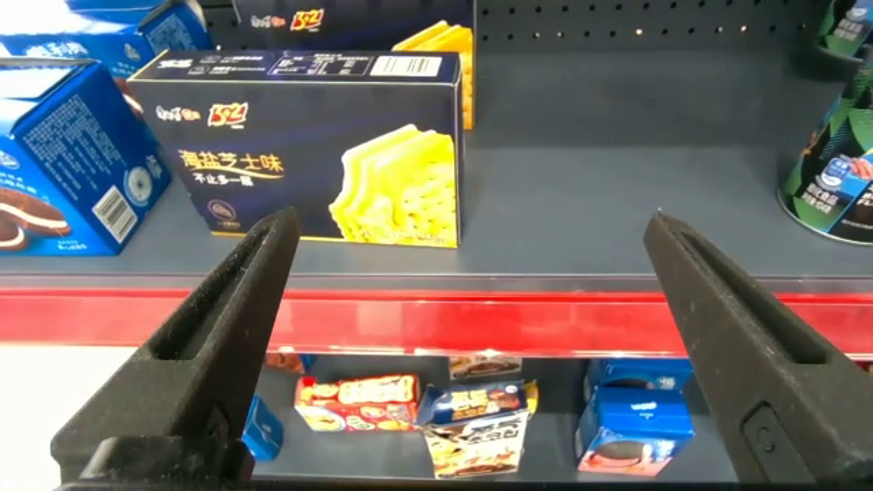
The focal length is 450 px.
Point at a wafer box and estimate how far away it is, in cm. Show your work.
Position in the image: (307, 143)
Edge pixels: (164, 149), (461, 149)
Size in pixels = 461 − 164 = 297 px
Real size ≈ 15.8 cm
Depth = focal length × real size / size in pixels = 450 × 15.8 / 297 = 23.9 cm
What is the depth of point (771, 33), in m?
0.404
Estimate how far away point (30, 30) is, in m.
0.300
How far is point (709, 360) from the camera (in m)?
0.094
